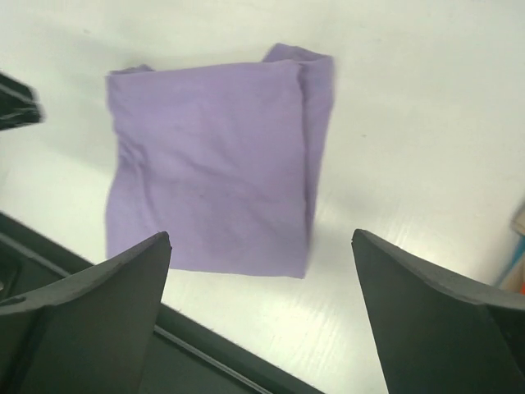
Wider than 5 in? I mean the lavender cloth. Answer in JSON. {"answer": true}
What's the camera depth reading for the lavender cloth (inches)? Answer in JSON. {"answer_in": 13.8}
